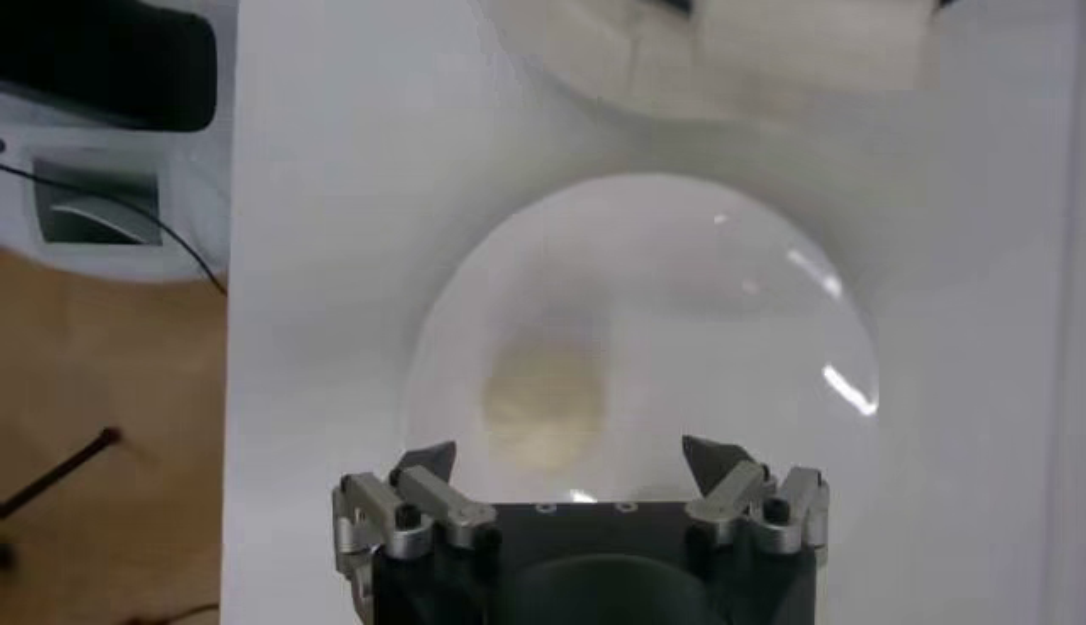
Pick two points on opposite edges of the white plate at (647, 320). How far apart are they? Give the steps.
Actual span ≈ 30.2 cm
Edge pixels: (427, 319), (875, 373)
Apparent span = √((875 − 427)² + (373 − 319)²) = 451 px
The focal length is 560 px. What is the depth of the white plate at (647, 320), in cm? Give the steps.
Distance = focal length × actual span ÷ apparent span = 560 × 30.2 ÷ 451 = 37.5 cm
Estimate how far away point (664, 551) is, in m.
0.146
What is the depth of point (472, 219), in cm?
36.6
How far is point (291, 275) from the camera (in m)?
0.356
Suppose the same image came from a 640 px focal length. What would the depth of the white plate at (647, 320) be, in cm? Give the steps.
Distance = focal length × actual span ÷ apparent span = 640 × 30.2 ÷ 451 = 42.9 cm
